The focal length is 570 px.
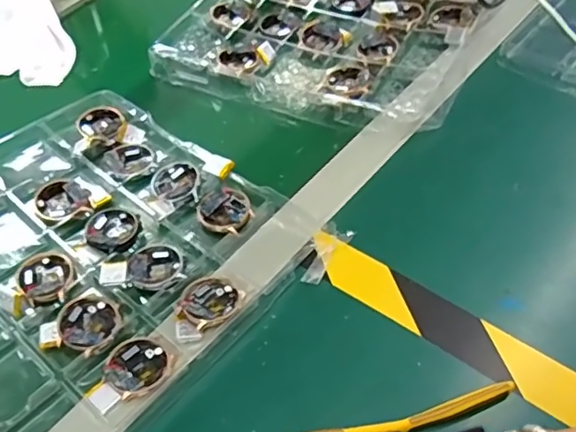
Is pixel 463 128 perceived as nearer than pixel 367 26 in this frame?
Yes

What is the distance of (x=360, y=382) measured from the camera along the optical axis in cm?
38.4

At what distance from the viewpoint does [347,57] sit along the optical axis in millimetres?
627

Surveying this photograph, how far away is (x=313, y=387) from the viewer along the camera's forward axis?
0.381 m

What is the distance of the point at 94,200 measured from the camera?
501mm

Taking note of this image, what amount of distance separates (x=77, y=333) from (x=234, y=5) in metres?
0.441

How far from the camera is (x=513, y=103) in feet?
1.857

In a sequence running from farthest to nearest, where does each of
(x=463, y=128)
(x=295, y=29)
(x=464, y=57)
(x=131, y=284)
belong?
(x=295, y=29) → (x=464, y=57) → (x=463, y=128) → (x=131, y=284)

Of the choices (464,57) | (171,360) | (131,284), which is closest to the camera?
(171,360)

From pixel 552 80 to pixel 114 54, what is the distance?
1.829ft

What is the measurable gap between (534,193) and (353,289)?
7.42 inches

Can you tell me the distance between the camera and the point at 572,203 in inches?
19.29

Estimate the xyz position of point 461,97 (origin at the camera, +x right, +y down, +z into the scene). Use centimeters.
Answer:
(16.2, -10.5, 55.9)

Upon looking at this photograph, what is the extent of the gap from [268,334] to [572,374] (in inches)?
8.35

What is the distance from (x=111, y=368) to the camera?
378mm

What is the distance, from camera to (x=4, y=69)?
65.0 centimetres

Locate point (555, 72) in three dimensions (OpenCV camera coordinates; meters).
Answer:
(0.260, -0.134, 0.588)

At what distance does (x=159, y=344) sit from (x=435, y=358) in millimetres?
197

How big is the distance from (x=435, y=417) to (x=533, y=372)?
0.081m

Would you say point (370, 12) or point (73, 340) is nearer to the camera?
point (73, 340)

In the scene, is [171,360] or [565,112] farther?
[565,112]

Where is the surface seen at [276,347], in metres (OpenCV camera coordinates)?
(-0.009, 0.097, 0.400)

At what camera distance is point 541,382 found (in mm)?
372
